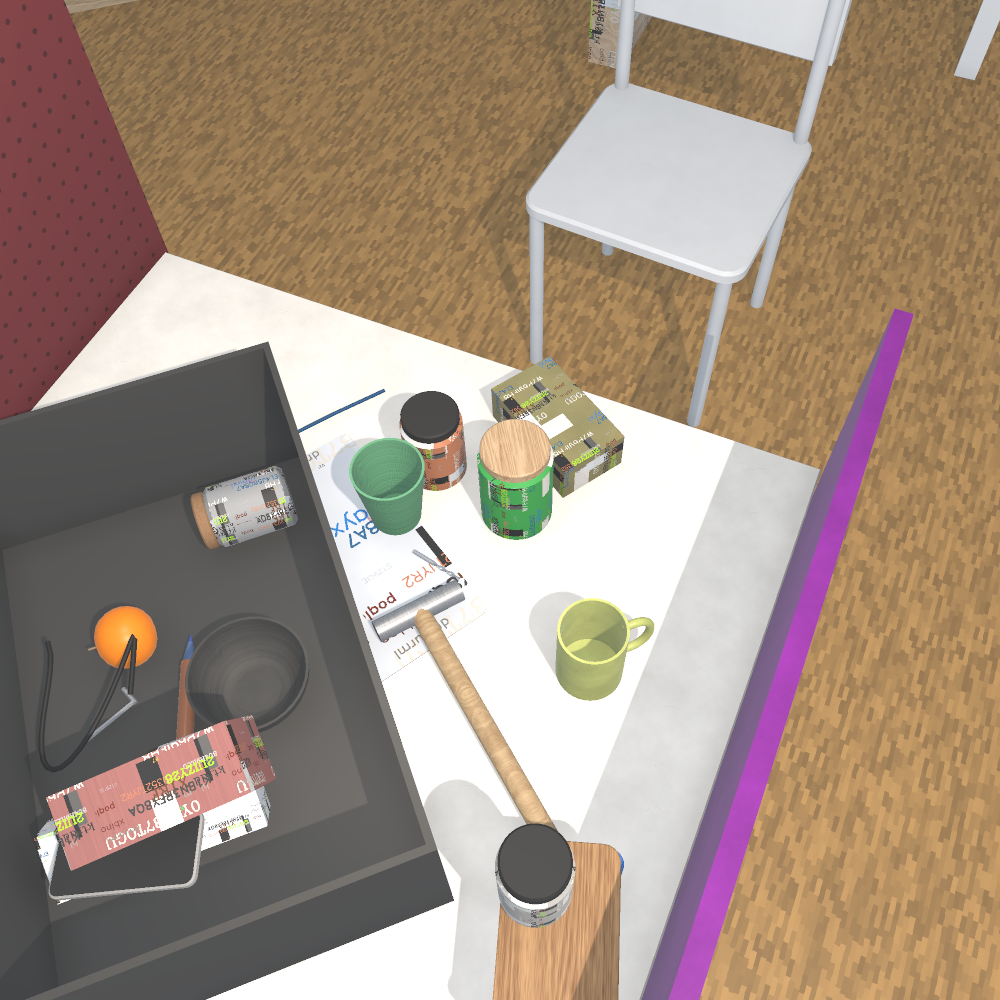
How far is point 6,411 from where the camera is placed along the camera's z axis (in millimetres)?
1359

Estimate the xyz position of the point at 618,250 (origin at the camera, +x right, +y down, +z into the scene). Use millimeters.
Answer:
(288, -606, 2470)

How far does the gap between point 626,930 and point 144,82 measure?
2.70 m

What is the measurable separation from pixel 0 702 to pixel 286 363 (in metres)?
0.57

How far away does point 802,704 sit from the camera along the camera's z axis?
1.85 m

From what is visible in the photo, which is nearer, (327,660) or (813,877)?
(327,660)

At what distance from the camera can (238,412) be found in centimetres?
122.4

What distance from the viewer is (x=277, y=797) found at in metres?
1.10

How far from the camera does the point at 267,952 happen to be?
0.93 meters

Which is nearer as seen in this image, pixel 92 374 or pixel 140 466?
pixel 140 466

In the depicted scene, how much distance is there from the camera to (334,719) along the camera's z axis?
3.752 feet

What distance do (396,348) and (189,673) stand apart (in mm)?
547

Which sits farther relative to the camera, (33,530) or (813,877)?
(813,877)

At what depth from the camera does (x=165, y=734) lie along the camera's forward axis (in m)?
1.14

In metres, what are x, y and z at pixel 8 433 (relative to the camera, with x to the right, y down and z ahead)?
(-0.540, -0.073, 1.117)

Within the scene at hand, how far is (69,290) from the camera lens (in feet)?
4.57

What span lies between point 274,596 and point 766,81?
7.382 ft
